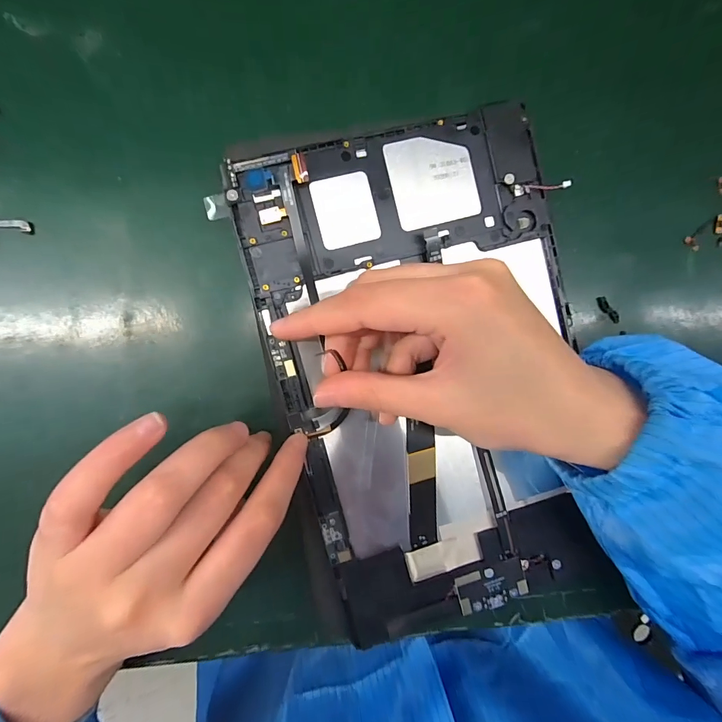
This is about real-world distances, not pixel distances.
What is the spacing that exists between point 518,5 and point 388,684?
693mm

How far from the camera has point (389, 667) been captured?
0.25m

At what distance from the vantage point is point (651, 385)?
0.497 feet

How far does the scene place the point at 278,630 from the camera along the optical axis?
215 millimetres

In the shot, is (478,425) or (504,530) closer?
(478,425)

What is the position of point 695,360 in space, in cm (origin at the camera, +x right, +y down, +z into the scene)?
(15.0, -0.1, 17.2)

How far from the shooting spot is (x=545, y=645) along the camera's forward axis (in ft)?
0.82

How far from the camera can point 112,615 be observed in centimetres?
12.7

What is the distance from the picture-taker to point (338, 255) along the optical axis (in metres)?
0.18

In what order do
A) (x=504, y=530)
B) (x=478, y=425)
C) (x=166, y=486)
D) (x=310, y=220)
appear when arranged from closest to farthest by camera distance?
(x=166, y=486) < (x=478, y=425) < (x=310, y=220) < (x=504, y=530)

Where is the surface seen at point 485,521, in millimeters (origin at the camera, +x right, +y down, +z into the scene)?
(64, 82, 199)

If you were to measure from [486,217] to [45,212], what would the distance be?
219 millimetres

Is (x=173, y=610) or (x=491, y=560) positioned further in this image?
(x=491, y=560)

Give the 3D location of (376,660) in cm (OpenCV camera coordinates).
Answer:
(1.0, 19.8, 25.7)

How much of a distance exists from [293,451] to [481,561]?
0.12 meters

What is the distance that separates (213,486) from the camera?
0.466 feet

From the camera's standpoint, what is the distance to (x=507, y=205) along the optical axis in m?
0.19

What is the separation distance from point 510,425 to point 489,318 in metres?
0.04

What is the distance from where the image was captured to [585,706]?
221mm

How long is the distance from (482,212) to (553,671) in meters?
0.28

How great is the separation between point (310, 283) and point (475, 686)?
25.6 cm

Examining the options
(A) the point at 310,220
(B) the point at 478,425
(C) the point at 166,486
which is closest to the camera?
(C) the point at 166,486

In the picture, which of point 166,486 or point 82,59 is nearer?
point 166,486
